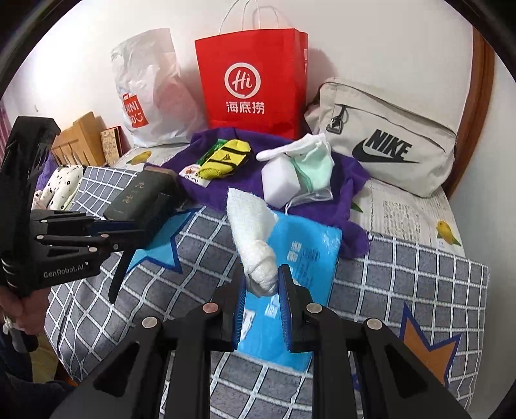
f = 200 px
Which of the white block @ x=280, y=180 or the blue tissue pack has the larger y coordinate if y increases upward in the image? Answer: the white block
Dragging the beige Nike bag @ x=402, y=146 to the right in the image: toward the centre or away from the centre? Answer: away from the centre
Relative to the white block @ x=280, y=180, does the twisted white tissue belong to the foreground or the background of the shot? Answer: the foreground
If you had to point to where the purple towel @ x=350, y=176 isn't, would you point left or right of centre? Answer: left
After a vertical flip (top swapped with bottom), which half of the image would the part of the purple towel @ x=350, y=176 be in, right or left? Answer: right
